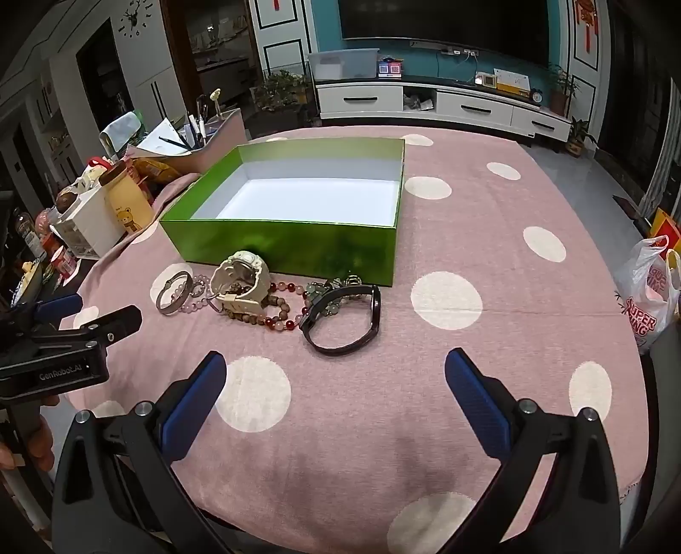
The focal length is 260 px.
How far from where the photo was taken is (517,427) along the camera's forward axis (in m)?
0.06

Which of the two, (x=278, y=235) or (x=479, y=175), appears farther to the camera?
(x=479, y=175)

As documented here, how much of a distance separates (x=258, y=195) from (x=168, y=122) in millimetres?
399

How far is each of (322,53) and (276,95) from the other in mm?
507

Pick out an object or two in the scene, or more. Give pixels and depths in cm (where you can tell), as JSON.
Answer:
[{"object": "empty green box", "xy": [281, 245], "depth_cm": 24.3}, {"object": "silver bangle", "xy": [164, 304]}, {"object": "cream watch", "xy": [238, 277], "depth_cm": 27.6}, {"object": "black watch", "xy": [340, 317], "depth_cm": 23.9}, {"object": "yellow bear bottle", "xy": [128, 205], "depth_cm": 35.3}, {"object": "white plastic bag", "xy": [651, 289]}]

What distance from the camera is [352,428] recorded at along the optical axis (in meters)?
0.17

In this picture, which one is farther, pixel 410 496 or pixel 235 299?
pixel 235 299

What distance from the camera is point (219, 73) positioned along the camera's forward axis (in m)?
2.31

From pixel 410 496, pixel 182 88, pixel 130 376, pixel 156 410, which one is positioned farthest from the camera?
pixel 182 88

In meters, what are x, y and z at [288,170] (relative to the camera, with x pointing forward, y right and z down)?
(0.403, -0.080, -0.175)

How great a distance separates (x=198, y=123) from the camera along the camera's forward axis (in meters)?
0.46

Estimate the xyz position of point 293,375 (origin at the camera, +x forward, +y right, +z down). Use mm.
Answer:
(207, -36, 82)

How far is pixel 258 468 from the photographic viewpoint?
15.6 cm

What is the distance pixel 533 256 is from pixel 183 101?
2948 mm

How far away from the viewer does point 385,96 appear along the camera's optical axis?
1477 mm

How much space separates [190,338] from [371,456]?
0.21m

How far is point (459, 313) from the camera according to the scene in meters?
0.23

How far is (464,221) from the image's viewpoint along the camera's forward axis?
0.31m
